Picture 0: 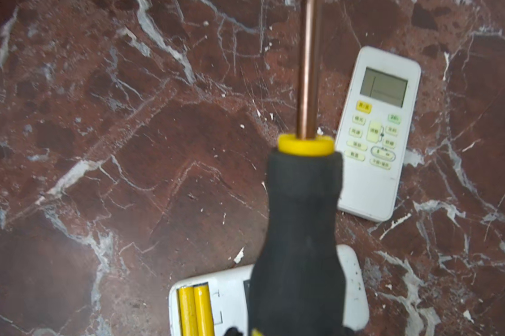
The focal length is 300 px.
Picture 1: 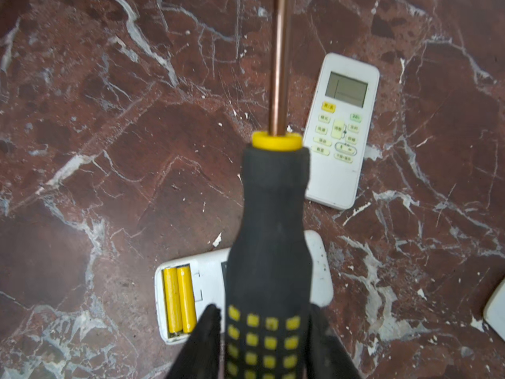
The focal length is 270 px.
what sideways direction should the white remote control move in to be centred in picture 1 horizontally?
left

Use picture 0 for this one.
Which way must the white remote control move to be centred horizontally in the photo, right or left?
left

